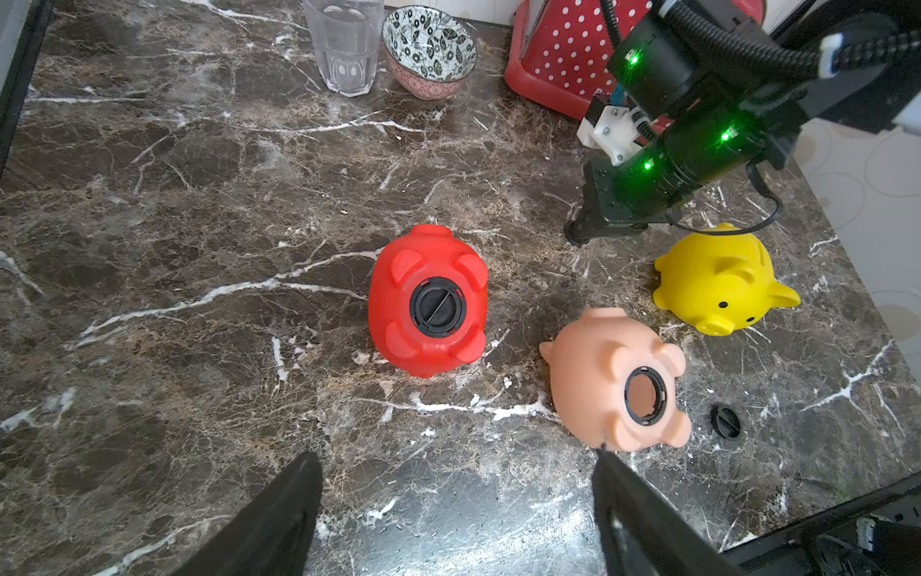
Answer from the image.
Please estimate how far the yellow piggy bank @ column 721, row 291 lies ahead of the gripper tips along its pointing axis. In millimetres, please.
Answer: 238
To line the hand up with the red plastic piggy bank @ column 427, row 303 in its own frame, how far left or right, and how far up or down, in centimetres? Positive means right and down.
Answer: [-2.2, 3.3]
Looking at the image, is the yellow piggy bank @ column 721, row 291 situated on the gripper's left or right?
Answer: right
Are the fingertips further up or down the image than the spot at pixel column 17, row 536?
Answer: up
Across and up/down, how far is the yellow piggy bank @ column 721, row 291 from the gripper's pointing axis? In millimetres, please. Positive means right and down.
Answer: [278, 67]
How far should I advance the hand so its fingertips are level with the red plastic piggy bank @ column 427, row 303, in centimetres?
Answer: 15.3
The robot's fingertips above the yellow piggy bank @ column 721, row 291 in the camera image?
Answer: no
